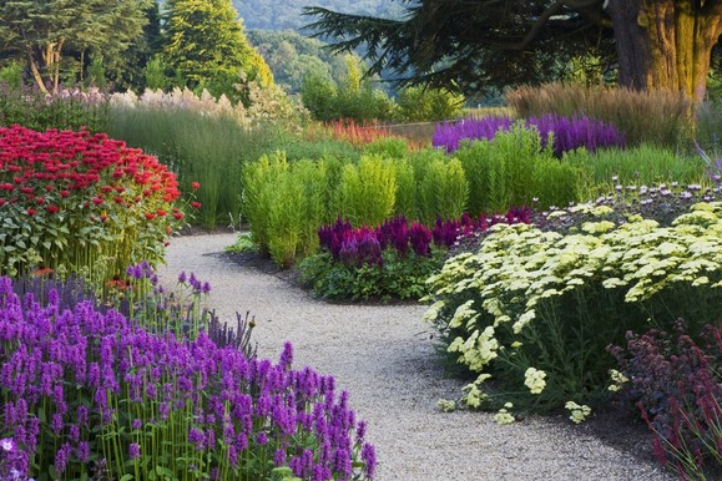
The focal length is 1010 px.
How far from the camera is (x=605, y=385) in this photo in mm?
4815

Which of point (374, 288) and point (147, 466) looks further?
point (374, 288)

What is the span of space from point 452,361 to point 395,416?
2.64 feet

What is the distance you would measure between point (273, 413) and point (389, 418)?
1858mm

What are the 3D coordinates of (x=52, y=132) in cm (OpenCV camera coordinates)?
(-243, -85, 794)

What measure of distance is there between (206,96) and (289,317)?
11.2 m

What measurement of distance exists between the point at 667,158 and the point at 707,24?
9625 mm

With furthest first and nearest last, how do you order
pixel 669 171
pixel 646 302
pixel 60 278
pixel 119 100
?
pixel 119 100 → pixel 669 171 → pixel 60 278 → pixel 646 302

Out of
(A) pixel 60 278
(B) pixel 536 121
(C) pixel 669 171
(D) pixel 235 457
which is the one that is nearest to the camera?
(D) pixel 235 457

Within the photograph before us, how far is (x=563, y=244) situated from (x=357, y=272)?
9.00 ft

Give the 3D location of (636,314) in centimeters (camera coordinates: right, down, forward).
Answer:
(134, 36, 491)

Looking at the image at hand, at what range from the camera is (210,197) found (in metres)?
13.8

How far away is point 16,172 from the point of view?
23.2 ft

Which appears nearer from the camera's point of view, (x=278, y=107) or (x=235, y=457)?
(x=235, y=457)

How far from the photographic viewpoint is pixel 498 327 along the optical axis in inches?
211

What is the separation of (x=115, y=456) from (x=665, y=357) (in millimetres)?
2523

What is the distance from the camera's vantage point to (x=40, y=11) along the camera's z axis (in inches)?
1975

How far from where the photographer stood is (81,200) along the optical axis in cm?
714

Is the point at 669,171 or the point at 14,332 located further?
the point at 669,171

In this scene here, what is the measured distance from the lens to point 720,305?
4.63 meters

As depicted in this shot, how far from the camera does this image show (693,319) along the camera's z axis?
184 inches

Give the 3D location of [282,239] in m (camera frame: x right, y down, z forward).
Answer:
(-0.76, -0.01, 9.78)

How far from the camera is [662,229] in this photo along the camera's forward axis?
4.94 m
